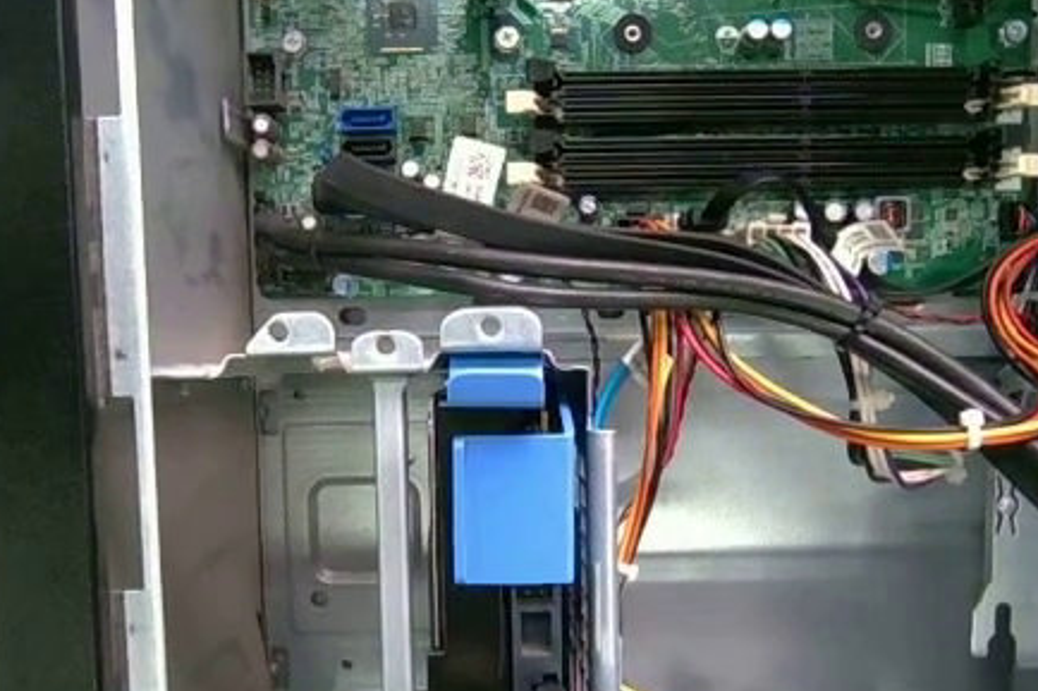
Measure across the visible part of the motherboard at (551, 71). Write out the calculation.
Actual size ≈ 23.8 cm
Edge pixels: (247, 71), (1029, 71)
Size in pixels = 1029 − 247 = 782 px
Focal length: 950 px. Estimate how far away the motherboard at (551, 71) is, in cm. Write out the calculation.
Distance = focal length × actual size / size in pixels = 950 × 23.8 / 782 = 28.9 cm
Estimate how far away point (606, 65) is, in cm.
29.2
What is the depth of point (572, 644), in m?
0.176
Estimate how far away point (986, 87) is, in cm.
28.4
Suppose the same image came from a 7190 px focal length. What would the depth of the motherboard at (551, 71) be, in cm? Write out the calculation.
Distance = focal length × actual size / size in pixels = 7190 × 23.8 / 782 = 218.8 cm
